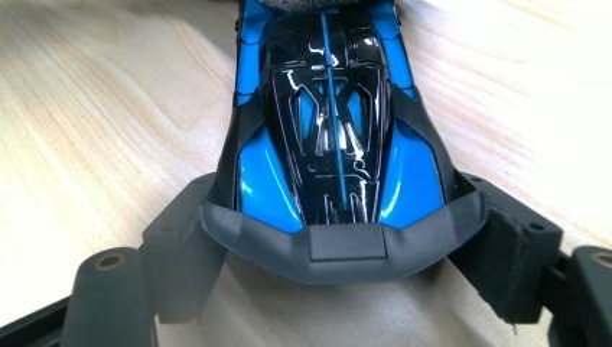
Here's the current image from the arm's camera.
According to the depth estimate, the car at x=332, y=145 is 3.0 inches from the camera.
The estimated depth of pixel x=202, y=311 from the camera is 3.7 inches.
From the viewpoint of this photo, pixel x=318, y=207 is 2.8 inches away.
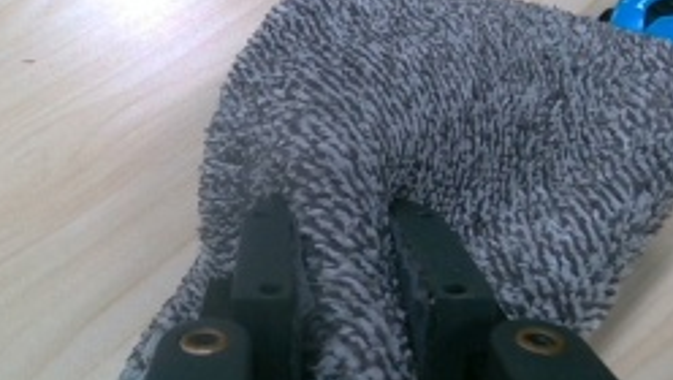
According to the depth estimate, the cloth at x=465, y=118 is 4.6 inches from the camera.
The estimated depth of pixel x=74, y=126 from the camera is 7.4 inches.
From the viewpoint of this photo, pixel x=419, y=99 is 4.4 inches away.
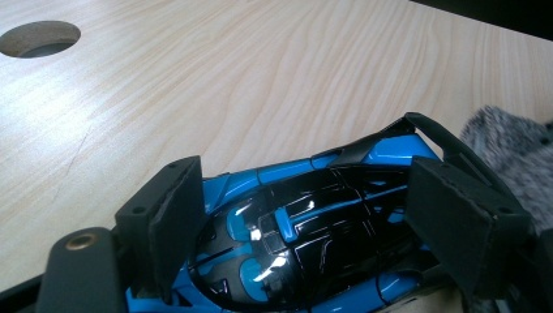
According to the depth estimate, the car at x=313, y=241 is 3.7 inches from the camera.
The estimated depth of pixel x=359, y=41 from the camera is 9.3 inches.
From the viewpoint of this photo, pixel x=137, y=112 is 6.4 inches away.
